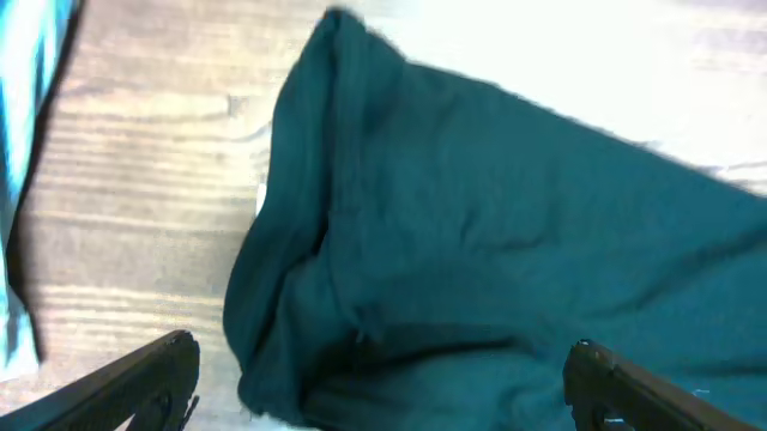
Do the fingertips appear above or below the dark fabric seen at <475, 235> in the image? In the image, the fingertips are below the dark fabric seen at <475, 235>.
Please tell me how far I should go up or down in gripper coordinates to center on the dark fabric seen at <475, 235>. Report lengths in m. It's 0.036 metres down.
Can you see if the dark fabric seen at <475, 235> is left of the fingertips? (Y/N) N.
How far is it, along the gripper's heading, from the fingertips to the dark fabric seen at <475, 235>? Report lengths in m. Still 0.126 metres.
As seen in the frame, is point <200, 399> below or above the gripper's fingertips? In the frame, point <200, 399> is below the gripper's fingertips.
